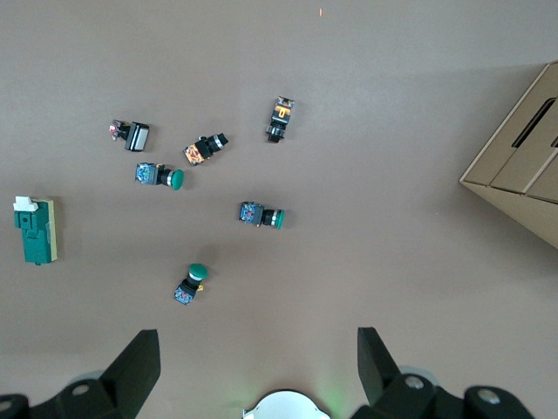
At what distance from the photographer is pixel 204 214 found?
0.645 m

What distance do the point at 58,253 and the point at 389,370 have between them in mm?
733

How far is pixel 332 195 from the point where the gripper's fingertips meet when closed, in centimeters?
48.9

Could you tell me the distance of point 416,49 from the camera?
578 millimetres

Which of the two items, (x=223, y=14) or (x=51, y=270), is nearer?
(x=223, y=14)

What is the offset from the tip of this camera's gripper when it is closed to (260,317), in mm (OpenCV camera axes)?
(-32, 157, 524)

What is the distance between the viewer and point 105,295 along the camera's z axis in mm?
684

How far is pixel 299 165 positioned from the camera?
2.041 feet

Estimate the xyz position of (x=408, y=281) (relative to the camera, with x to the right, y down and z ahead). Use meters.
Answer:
(0.252, 0.139, 0.664)

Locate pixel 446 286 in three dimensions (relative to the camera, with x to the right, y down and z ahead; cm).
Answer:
(32.9, 15.0, 66.5)

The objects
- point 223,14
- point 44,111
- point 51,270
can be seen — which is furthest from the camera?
point 51,270

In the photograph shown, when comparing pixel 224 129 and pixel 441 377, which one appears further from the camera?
pixel 441 377

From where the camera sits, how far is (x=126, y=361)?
0.395 ft

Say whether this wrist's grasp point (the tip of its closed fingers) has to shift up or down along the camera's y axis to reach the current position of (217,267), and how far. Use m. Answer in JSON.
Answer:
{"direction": "down", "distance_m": 0.052}

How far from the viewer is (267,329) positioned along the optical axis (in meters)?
0.693

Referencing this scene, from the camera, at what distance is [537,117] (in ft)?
1.709

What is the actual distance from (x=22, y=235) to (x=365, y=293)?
0.691 meters

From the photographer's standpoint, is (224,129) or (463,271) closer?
(224,129)

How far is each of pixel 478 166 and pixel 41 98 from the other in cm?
79.4

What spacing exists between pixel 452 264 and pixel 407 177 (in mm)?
196

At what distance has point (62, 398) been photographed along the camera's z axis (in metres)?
0.100

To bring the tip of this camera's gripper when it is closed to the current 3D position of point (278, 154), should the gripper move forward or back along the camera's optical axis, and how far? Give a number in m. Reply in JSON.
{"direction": "forward", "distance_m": 0.455}

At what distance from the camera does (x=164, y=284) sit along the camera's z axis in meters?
0.676

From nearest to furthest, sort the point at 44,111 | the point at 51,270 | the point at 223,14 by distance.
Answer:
the point at 223,14 < the point at 44,111 < the point at 51,270

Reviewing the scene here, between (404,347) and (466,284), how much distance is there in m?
0.180

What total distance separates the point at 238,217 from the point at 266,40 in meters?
0.319

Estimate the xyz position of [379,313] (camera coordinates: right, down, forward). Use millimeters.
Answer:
(199, 208, 680)
